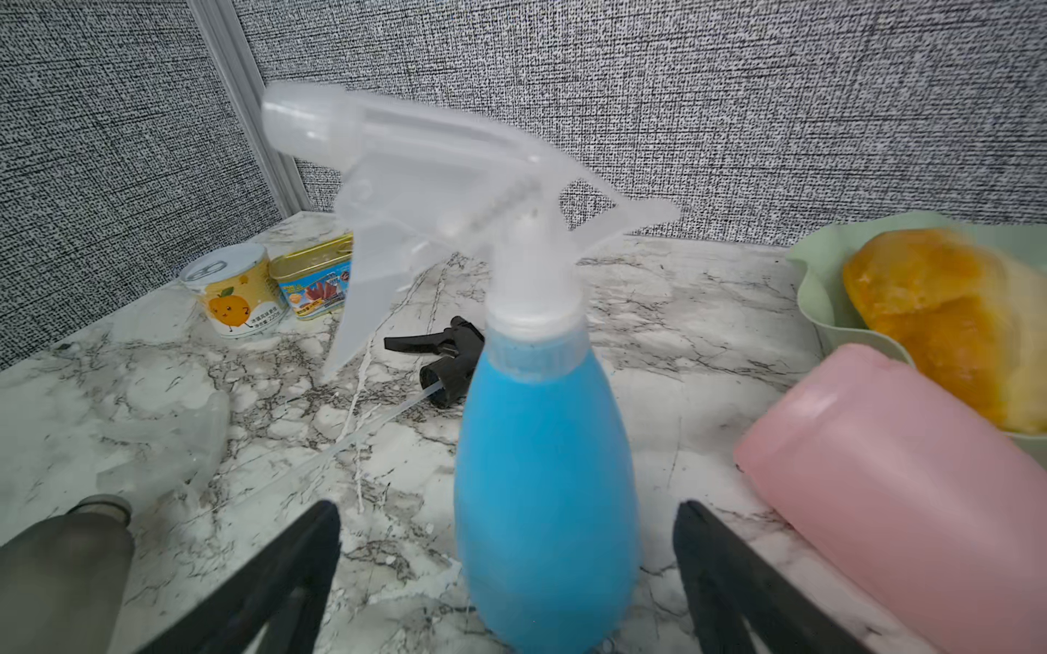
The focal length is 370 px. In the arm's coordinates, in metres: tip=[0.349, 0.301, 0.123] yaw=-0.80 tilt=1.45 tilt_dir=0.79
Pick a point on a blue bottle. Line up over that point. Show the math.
Blue bottle: pixel (546, 480)
Spot straight below the gripper: (532, 616)
Error right in the picture: about 0.009 m
Error up in the picture: about 0.015 m
Picture right, in the arm's axes = (cos(yaw), sin(yaw)) = (cos(-0.80), sin(-0.80)) = (0.697, -0.717)
Picture up, in the arm's axes = (-sin(yaw), cos(yaw)) = (0.717, 0.697)
Move = error right * picture right + error up * picture up = 0.009 * (0.697, -0.717) + 0.015 * (0.717, 0.697) = (0.017, 0.004) m
Target = tip + move = (0.349, 0.301) + (0.017, 0.004) = (0.366, 0.305) m
Length of the move = sqrt(0.017^2 + 0.004^2) = 0.017 m
Lined up already (within 0.02 m)? 0.017 < 0.02, so yes
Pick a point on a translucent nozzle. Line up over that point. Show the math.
Translucent nozzle: pixel (453, 169)
Spot straight below the gripper: (532, 616)
Error right in the picture: about -0.005 m
Error up in the picture: about 0.040 m
Picture right, in the arm's axes = (cos(yaw), sin(yaw)) = (cos(-0.80), sin(-0.80)) = (0.697, -0.717)
Picture up, in the arm's axes = (-sin(yaw), cos(yaw)) = (0.717, 0.697)
Move = error right * picture right + error up * picture up = -0.005 * (0.697, -0.717) + 0.040 * (0.717, 0.697) = (0.025, 0.031) m
Target = tip + move = (0.349, 0.301) + (0.025, 0.031) = (0.374, 0.332) m
Length of the move = sqrt(0.025^2 + 0.031^2) = 0.040 m
Lined up already (within 0.02 m)? 0.040 >= 0.02, so no
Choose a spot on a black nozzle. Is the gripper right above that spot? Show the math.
Black nozzle: pixel (447, 351)
Spot straight below the gripper: (532, 616)
Error right in the picture: about -0.067 m
Error up in the picture: about 0.189 m
Picture right, in the arm's axes = (cos(yaw), sin(yaw)) = (cos(-0.80), sin(-0.80)) = (0.697, -0.717)
Picture up, in the arm's axes = (-sin(yaw), cos(yaw)) = (0.717, 0.697)
Move = error right * picture right + error up * picture up = -0.067 * (0.697, -0.717) + 0.189 * (0.717, 0.697) = (0.089, 0.180) m
Target = tip + move = (0.349, 0.301) + (0.089, 0.180) = (0.438, 0.481) m
Length of the move = sqrt(0.089^2 + 0.180^2) = 0.201 m
Lined up (within 0.02 m)? 0.201 >= 0.02, so no
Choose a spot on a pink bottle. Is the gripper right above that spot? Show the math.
Pink bottle: pixel (906, 480)
Spot straight below the gripper: (532, 616)
Error right in the picture: about 0.144 m
Error up in the picture: about 0.034 m
Picture right, in the arm's axes = (cos(yaw), sin(yaw)) = (cos(-0.80), sin(-0.80)) = (0.697, -0.717)
Picture up, in the arm's axes = (-sin(yaw), cos(yaw)) = (0.717, 0.697)
Move = error right * picture right + error up * picture up = 0.144 * (0.697, -0.717) + 0.034 * (0.717, 0.697) = (0.125, -0.080) m
Target = tip + move = (0.349, 0.301) + (0.125, -0.080) = (0.474, 0.221) m
Length of the move = sqrt(0.125^2 + (-0.080)^2) = 0.148 m
Lined up (within 0.02 m)? 0.148 >= 0.02, so no
